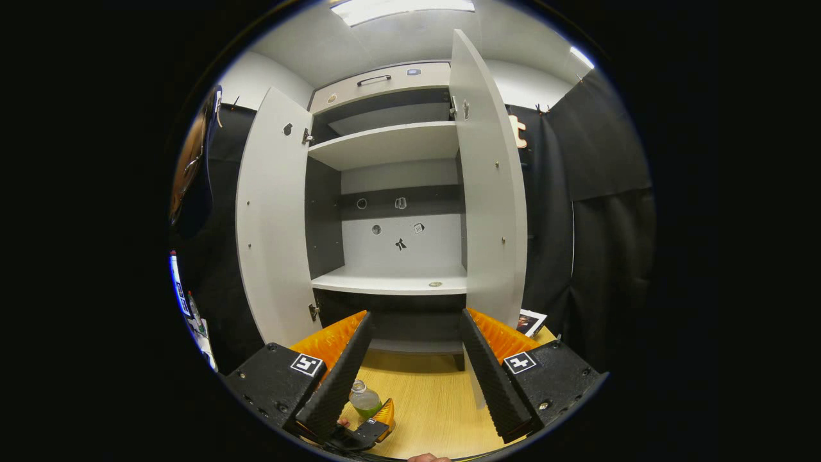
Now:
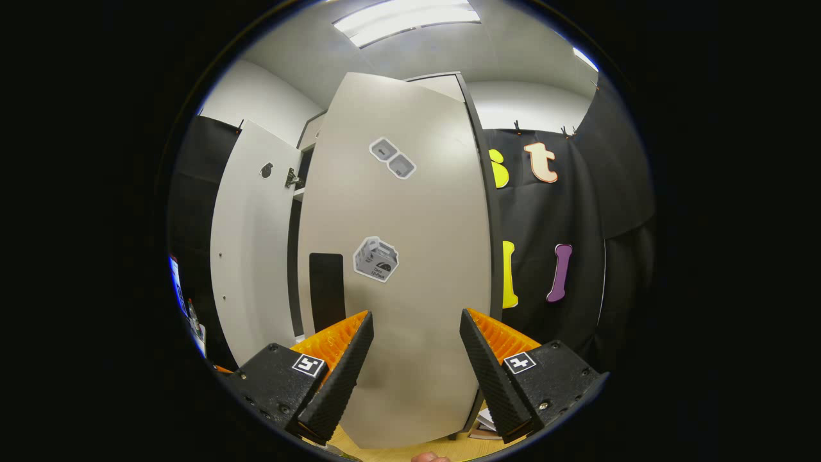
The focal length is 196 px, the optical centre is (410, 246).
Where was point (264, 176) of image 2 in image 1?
[286, 134]
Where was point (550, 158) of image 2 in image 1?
[521, 128]
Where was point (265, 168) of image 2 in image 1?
[287, 127]
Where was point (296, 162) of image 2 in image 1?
[309, 123]
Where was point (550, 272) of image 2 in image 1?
hidden
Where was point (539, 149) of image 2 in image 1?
[512, 123]
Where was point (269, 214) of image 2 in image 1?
[290, 169]
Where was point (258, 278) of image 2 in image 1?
[282, 225]
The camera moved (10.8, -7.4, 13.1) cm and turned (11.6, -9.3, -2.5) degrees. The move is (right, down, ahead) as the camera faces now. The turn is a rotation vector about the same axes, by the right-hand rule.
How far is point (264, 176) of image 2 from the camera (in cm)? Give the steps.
Match in image 1: (286, 134)
Lens distortion: too large to triangulate
Depth by eye ≈ 34.8 cm
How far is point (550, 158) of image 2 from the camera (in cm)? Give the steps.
Match in image 1: (521, 128)
Lens distortion: too large to triangulate
Depth by eye ≈ 62.6 cm
